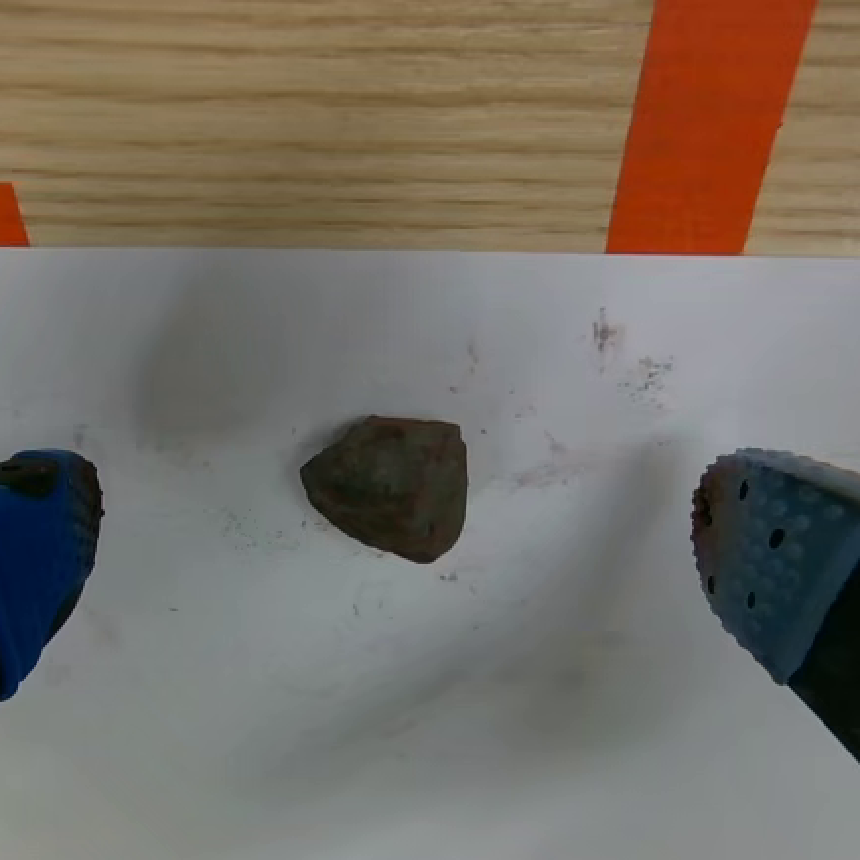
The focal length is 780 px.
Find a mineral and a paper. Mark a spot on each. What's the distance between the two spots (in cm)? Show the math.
Mineral: pixel (385, 486), depth: about 11.2 cm
Paper: pixel (328, 788), depth: about 17.0 cm
Gap in the image plane: about 6.7 cm
Depth gap = 17.0 - 11.2 = 5.8 cm
Distance = sqrt(gap in the image plane^2 + depth gap^2) = sqrt(6.7^2 + 5.8^2) = 8.9 cm
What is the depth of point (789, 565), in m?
0.090
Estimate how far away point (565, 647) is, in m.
0.150
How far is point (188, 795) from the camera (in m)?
0.171
